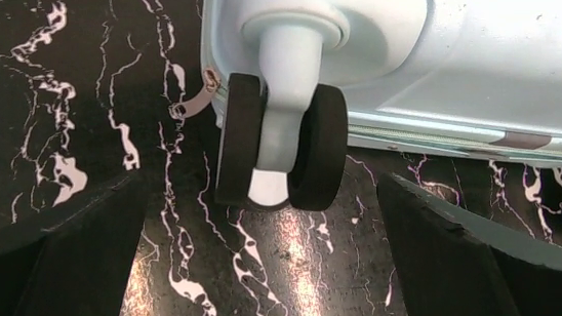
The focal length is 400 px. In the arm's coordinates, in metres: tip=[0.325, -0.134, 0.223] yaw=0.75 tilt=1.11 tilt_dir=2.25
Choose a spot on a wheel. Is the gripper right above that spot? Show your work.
Wheel: pixel (316, 175)
Going straight down, the gripper lands at: (232, 206)
Gap right in the image: about 0.021 m
Gap up in the image: about 0.004 m
Image right, in the arm's axes = (cos(yaw), sin(yaw)) = (cos(0.75), sin(0.75)) = (0.732, 0.682)
Image up, in the arm's axes = (-sin(yaw), cos(yaw)) = (-0.682, 0.732)
Move = gap right * image right + gap up * image up = 0.021 * (0.732, 0.682) + 0.004 * (-0.682, 0.732) = (0.013, 0.017) m
Target = tip + move = (0.325, -0.134) + (0.013, 0.017) = (0.338, -0.117) m
Distance to move = sqrt(0.013^2 + 0.017^2) = 0.021 m
Lined up (within 0.02 m)? 0.021 >= 0.02, so no
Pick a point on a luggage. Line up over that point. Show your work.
Luggage: pixel (405, 14)
Going straight down, the gripper lands at: (232, 206)
Gap right in the image: about 0.049 m
Gap up in the image: about 0.060 m
Image right, in the arm's axes = (cos(yaw), sin(yaw)) = (cos(0.75), sin(0.75)) = (0.732, 0.682)
Image up, in the arm's axes = (-sin(yaw), cos(yaw)) = (-0.682, 0.732)
Move = gap right * image right + gap up * image up = 0.049 * (0.732, 0.682) + 0.060 * (-0.682, 0.732) = (-0.005, 0.077) m
Target = tip + move = (0.325, -0.134) + (-0.005, 0.077) = (0.320, -0.057) m
Distance to move = sqrt((-0.005)^2 + 0.077^2) = 0.077 m
Lined up before the move (within 0.02 m)? 0.077 >= 0.02, so no
